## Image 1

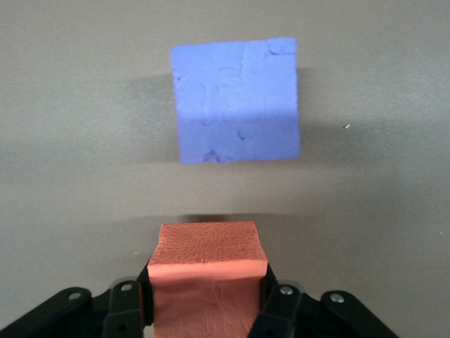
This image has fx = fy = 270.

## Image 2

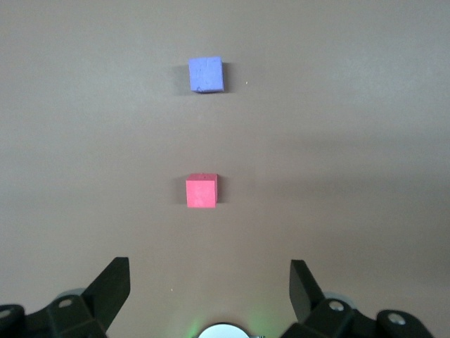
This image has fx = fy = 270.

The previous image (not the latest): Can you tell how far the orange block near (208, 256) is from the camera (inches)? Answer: Roughly 5.1 inches from the viewpoint.
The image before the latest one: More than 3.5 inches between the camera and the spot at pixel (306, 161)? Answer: yes
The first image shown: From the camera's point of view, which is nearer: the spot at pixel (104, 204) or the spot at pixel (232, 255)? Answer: The spot at pixel (232, 255) is closer.
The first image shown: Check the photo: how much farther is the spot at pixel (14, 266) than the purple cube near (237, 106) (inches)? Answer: By about 3.0 inches.
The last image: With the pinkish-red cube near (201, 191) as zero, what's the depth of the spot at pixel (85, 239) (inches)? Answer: The spot at pixel (85, 239) is farther by 3.9 inches.
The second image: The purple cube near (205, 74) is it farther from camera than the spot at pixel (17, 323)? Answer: yes
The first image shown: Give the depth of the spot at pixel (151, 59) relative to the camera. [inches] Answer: Roughly 7.2 inches from the viewpoint.
